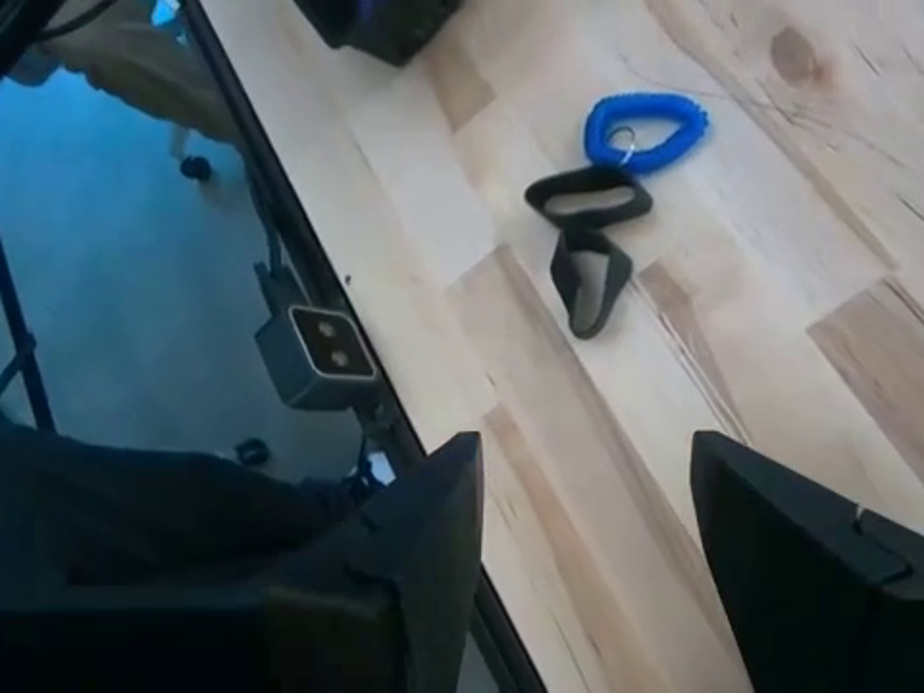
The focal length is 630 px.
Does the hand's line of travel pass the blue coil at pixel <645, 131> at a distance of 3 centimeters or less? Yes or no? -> no
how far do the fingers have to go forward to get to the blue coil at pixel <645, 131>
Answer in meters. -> approximately 0.218 meters
